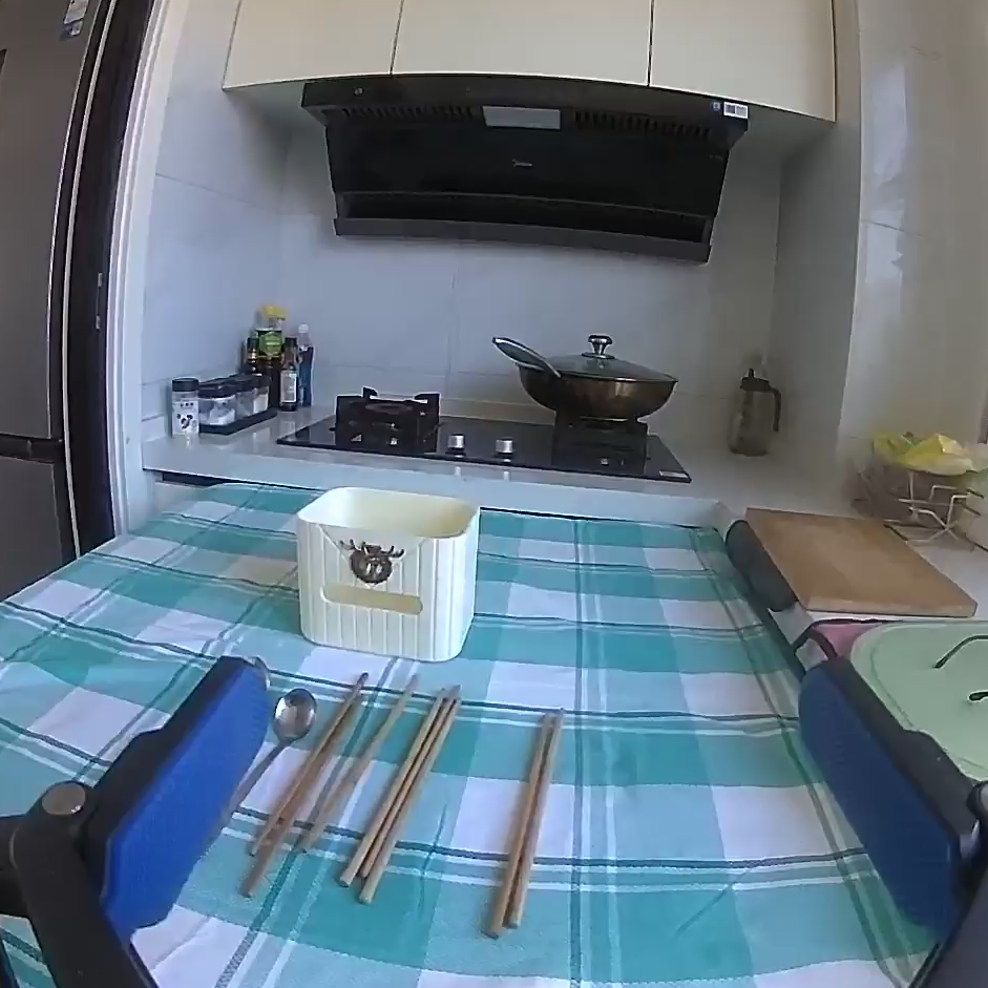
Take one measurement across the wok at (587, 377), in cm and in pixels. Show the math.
Real span ≈ 29.7 cm
Endpoints: (520, 377), (673, 377)
Span in pixels = 673 − 520 = 153 px
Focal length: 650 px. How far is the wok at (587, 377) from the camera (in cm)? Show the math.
Depth = focal length × real span ÷ span in pixels = 650 × 29.7 ÷ 153 = 126.2 cm
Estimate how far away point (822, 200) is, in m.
1.144
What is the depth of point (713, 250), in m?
1.470
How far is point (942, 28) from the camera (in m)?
0.859
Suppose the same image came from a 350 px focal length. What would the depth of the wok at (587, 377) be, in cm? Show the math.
Depth = focal length × real span ÷ span in pixels = 350 × 29.7 ÷ 153 = 67.9 cm
